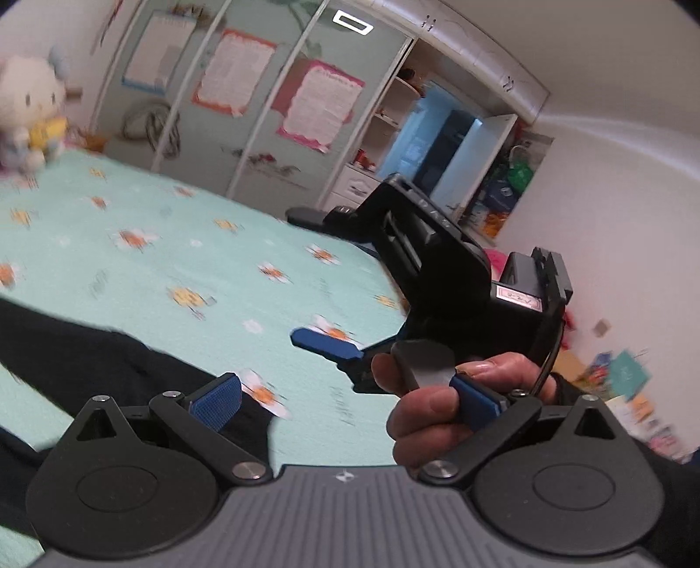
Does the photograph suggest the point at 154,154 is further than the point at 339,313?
Yes

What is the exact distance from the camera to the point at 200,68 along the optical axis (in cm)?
174.3

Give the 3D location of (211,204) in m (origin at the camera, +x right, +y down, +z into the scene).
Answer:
(-0.638, -0.439, 1.410)

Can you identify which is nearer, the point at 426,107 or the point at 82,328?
the point at 82,328

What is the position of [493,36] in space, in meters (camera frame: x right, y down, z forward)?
(1.198, -2.117, 1.802)

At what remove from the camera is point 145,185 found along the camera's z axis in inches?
48.88

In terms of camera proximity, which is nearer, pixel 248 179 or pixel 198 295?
pixel 198 295

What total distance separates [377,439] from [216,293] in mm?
606

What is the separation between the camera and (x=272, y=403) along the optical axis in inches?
27.23

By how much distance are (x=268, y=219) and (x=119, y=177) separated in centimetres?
79.4

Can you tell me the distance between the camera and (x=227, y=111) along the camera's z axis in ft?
6.49

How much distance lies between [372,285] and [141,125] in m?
2.12

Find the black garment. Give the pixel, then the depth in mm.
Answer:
(87,349), 517 mm

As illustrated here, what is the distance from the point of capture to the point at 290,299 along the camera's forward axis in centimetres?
107.9

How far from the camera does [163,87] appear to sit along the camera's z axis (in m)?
1.74

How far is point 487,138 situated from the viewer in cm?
249.5

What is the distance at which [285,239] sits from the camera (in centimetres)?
145.7

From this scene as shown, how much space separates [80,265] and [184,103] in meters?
1.83
